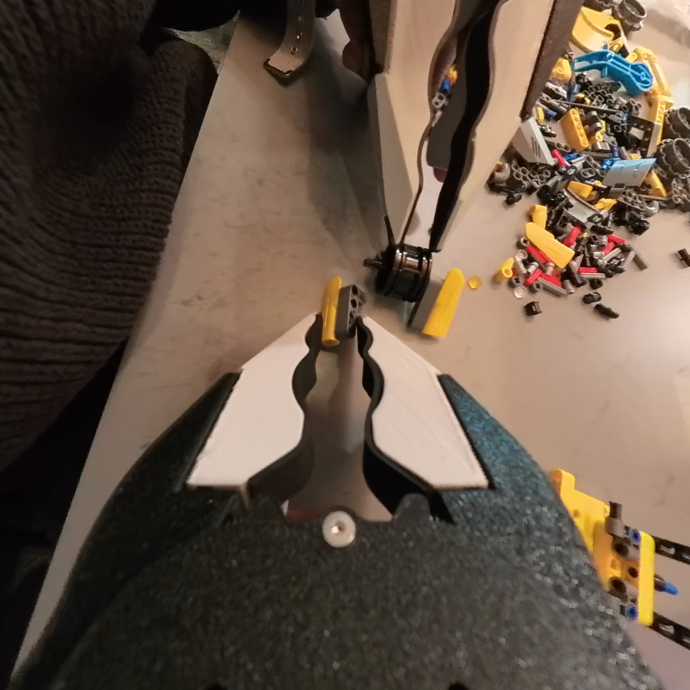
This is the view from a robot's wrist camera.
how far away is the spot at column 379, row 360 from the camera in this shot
10.1cm
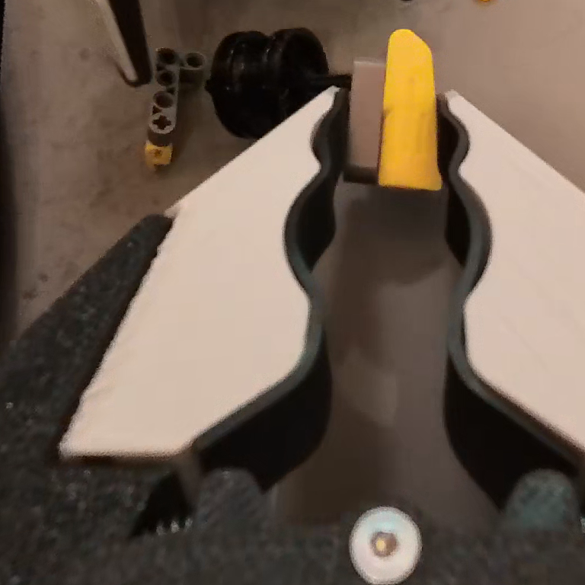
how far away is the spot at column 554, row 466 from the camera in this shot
6.8cm
